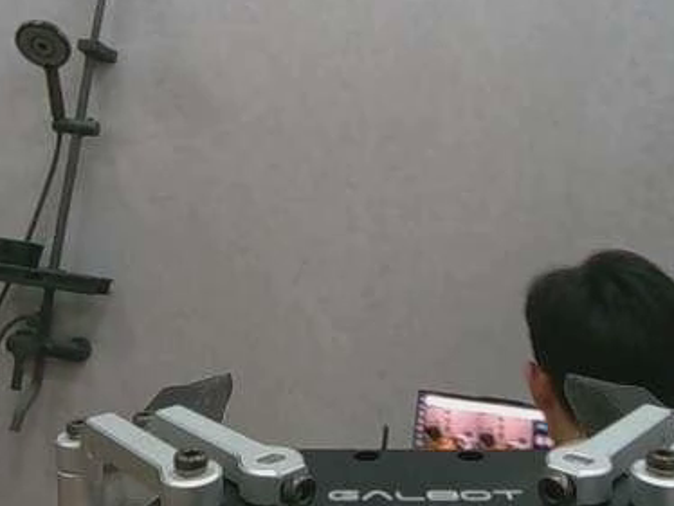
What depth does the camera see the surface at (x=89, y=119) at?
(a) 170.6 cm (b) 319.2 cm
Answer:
(a)
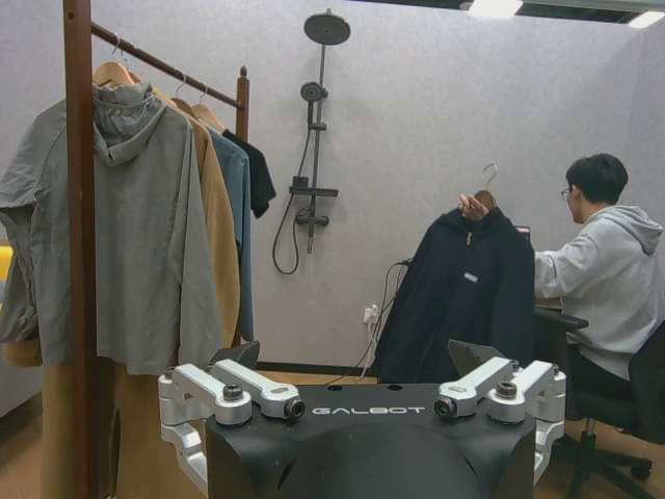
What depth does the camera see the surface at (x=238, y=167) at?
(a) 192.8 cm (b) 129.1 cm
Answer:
(b)
